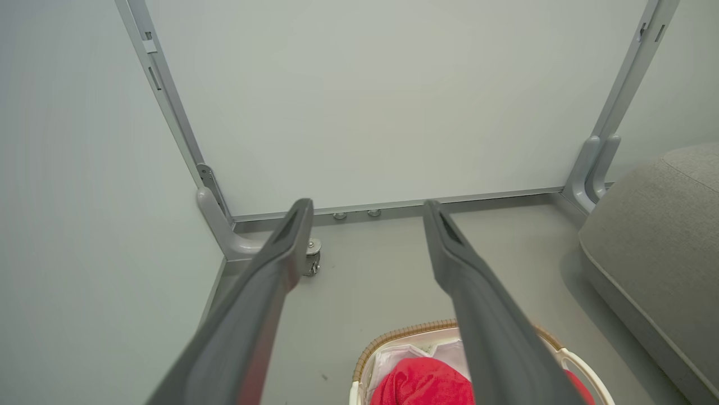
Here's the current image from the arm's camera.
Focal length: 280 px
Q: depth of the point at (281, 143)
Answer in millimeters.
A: Estimated at 599mm.
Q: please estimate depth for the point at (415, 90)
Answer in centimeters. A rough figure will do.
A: 57cm or so.
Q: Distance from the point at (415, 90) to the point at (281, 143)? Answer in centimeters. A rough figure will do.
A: Around 31cm.
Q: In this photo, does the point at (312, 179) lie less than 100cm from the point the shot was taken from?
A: yes
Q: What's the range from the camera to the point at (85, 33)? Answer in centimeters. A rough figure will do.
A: The camera is 28cm from the point at (85, 33).
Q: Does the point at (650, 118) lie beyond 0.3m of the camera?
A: yes
